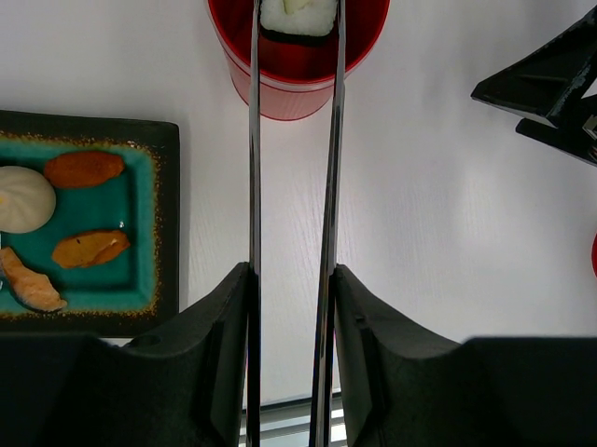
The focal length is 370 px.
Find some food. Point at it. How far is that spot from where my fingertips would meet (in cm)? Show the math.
Where the fingertips would meet: pixel (295, 274), depth ≈ 14.9 cm
Food: pixel (28, 197), depth ≈ 30.6 cm
Ahead = object depth - fingertip depth = 30.6 - 14.9 = 15.7 cm
Right of the fingertips ≈ -22.9 cm
Down from the fingertips ≈ -4.4 cm
Total distance = √(ahead² + right² + down²) = √(15.7² + (-22.9)² + (-4.4)²) = 28.1 cm
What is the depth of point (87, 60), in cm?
32.8
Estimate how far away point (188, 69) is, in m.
0.338
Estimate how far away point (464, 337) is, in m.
0.407
